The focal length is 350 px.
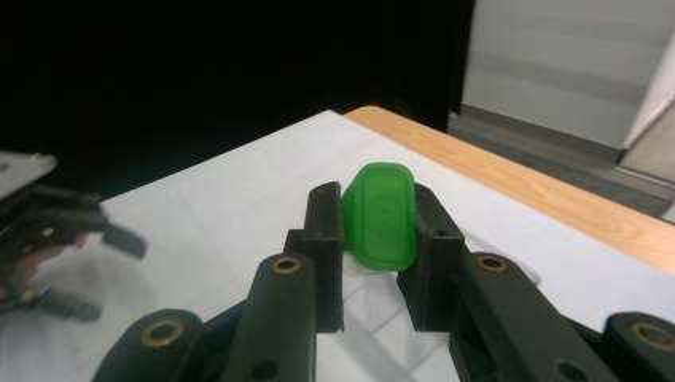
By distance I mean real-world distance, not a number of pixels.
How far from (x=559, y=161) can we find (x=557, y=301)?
149.4 centimetres

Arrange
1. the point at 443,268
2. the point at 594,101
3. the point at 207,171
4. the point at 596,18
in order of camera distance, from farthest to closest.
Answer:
the point at 594,101 → the point at 596,18 → the point at 207,171 → the point at 443,268

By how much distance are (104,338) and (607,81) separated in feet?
5.45

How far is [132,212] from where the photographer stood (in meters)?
0.45

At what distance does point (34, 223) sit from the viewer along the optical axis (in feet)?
0.92

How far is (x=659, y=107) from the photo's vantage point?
136.4 centimetres

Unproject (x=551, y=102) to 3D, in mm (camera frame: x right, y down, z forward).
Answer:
(930, -381, 1489)

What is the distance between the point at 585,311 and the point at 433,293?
0.913ft

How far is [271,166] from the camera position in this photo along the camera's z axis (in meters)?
0.51

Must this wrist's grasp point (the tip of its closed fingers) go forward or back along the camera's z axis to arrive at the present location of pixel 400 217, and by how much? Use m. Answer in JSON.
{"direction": "back", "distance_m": 0.026}

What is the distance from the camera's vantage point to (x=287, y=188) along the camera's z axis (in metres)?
0.46

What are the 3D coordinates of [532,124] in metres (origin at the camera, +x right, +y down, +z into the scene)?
(0.908, -0.305, 1.598)

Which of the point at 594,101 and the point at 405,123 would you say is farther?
the point at 594,101

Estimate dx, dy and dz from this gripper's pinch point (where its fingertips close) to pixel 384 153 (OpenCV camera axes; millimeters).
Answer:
(60, -60, 392)

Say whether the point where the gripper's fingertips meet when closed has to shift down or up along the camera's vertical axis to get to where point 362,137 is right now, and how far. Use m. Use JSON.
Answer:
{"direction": "up", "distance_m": 0.090}

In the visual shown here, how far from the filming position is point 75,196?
31.0 centimetres

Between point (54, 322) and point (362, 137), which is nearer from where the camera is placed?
point (54, 322)

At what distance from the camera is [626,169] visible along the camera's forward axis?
4.581 feet

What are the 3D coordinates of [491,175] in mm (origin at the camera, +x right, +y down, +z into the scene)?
(208, -20, 465)

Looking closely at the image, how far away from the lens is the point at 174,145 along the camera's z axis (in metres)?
0.76

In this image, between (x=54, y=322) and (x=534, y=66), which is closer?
(x=54, y=322)

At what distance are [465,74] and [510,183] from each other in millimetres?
1531

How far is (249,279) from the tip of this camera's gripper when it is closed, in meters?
0.27

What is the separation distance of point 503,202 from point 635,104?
128.8 centimetres

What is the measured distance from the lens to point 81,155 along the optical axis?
2.119 ft

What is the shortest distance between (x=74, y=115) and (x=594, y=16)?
1.61m

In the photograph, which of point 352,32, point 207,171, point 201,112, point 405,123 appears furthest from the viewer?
point 352,32
